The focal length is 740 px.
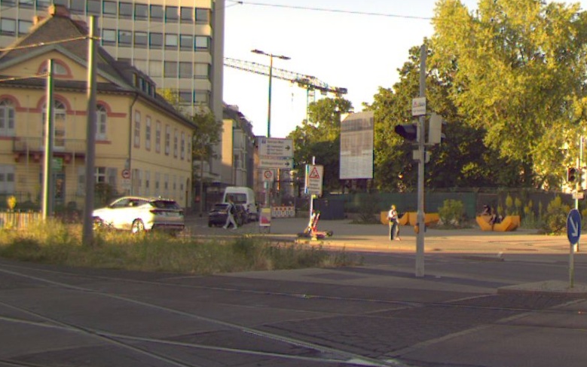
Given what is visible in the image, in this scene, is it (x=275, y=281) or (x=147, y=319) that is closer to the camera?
(x=147, y=319)

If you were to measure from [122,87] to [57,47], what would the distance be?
4.75 meters

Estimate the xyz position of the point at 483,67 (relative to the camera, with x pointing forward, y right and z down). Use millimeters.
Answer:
(63293, 16603, -9805)

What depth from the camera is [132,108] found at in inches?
2276

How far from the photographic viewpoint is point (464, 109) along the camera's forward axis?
7305 centimetres

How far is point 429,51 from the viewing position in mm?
66151

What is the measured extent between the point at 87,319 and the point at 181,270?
19.8 ft

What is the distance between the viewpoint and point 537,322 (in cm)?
891

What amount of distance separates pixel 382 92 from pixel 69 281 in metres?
64.0

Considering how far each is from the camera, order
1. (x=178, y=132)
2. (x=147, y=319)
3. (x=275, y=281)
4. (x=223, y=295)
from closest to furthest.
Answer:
(x=147, y=319) < (x=223, y=295) < (x=275, y=281) < (x=178, y=132)

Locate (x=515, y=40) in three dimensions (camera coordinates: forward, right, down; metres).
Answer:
(66.19, 20.46, -12.76)

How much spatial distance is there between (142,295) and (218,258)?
4417 mm

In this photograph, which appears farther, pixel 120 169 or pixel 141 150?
pixel 141 150

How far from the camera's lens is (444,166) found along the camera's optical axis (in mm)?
72479

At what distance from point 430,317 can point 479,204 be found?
4719 cm

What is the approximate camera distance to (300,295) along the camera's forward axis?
11825 mm

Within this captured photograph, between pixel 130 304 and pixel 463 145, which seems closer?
pixel 130 304

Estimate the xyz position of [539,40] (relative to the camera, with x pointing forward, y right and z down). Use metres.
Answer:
(61.63, 21.14, -11.95)

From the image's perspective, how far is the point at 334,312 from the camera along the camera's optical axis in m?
10.1

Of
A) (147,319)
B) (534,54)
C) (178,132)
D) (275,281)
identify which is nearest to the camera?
(147,319)

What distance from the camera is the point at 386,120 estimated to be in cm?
7559

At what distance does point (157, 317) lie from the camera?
9.70m

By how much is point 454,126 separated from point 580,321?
201ft
